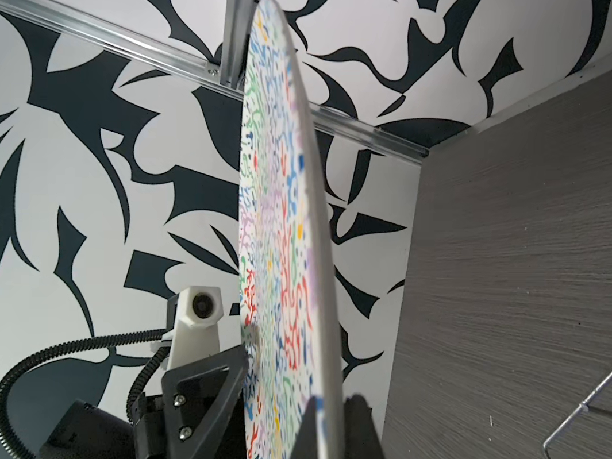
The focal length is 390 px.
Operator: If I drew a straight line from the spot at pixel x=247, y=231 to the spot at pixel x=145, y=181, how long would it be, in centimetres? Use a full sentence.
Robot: The 3D distance between the spot at pixel x=247, y=231 and the spot at pixel x=145, y=181 comes to 51.6 cm.
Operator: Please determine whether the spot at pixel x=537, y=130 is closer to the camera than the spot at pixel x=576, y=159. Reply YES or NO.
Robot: NO
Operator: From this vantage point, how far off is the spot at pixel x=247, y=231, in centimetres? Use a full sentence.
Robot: By my estimate, the spot at pixel x=247, y=231 is 21.5 cm from the camera.
